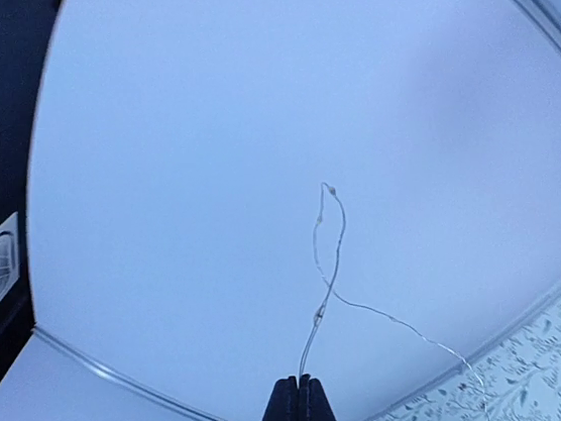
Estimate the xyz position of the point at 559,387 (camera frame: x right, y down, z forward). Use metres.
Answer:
(0.453, 0.288, 0.378)

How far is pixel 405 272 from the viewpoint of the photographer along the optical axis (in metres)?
0.524

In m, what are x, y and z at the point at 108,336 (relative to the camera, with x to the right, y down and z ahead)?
(-0.440, 0.317, 0.761)

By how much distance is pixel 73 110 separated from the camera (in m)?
0.451

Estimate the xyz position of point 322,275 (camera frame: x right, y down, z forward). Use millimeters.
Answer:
(68, 105, 549)

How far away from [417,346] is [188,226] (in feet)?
1.627

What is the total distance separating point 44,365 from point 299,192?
0.896 meters

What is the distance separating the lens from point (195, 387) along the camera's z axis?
822mm

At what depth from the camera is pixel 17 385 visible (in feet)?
2.209

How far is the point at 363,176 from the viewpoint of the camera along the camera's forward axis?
1.479 ft

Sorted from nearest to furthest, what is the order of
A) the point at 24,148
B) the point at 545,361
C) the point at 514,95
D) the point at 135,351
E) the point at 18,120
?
1. the point at 514,95
2. the point at 545,361
3. the point at 135,351
4. the point at 18,120
5. the point at 24,148

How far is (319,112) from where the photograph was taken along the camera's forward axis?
0.415 m

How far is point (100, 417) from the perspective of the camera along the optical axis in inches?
29.59

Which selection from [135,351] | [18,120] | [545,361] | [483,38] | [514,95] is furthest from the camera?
[18,120]

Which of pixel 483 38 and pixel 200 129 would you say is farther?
pixel 200 129

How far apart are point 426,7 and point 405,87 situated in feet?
0.339

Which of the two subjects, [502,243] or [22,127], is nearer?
[502,243]

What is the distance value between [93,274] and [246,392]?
473mm

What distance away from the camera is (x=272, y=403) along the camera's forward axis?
77 millimetres

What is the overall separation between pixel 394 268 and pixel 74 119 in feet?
1.833

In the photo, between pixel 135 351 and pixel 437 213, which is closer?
pixel 437 213

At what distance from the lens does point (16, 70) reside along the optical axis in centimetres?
208.5

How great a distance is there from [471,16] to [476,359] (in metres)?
0.628
